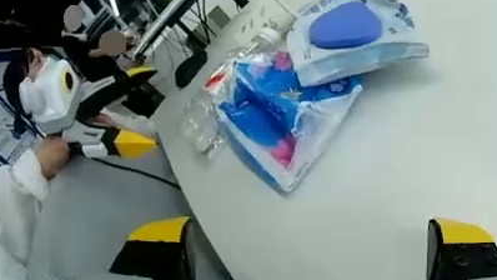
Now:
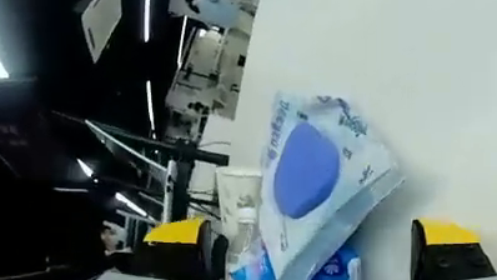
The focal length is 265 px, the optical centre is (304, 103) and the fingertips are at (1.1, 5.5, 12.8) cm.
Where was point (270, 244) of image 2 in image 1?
[293, 53]
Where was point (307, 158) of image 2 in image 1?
[351, 21]
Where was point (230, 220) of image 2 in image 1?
[249, 30]
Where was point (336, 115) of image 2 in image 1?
[393, 11]
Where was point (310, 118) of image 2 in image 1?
[368, 3]
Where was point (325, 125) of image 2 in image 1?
[380, 12]
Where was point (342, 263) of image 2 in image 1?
[349, 85]
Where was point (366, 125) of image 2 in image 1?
[414, 26]
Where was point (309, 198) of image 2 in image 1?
[342, 39]
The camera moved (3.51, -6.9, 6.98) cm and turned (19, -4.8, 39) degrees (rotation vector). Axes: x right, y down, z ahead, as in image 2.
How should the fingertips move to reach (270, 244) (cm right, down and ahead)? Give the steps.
Match in image 1: (293, 53)
Lens distortion: too large to triangulate
Depth ≈ 18.3 cm
Right of the camera ≈ -2.7 cm
Down from the camera ≈ 10.9 cm
Offset = (right, down, depth) − fingertips = (-2.7, 10.9, 18.3) − (1.1, 5.5, 12.8) = (-3.8, 5.4, 5.5) cm
If I closed now, would that point be between the fingertips? no
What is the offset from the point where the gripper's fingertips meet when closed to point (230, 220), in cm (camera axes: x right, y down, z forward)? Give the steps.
Match in image 1: (249, 30)
Lens distortion: too large to triangulate
Depth ≈ 29.1 cm
Right of the camera ≈ -9.1 cm
Down from the camera ≈ 14.3 cm
Offset = (right, down, depth) − fingertips = (-9.1, 14.3, 29.1) − (1.1, 5.5, 12.8) = (-10.2, 8.8, 16.3) cm
If I closed now, would that point be between the fingertips? no
